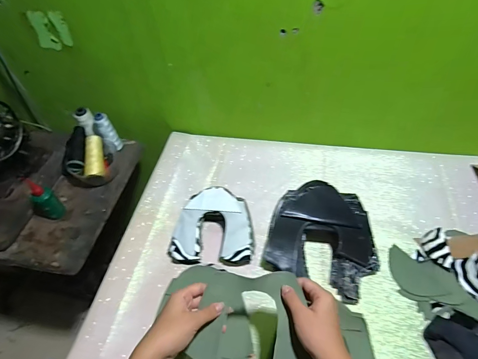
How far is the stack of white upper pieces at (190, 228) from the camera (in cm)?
65.2
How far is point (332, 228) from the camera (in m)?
0.548
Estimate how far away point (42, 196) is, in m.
0.682
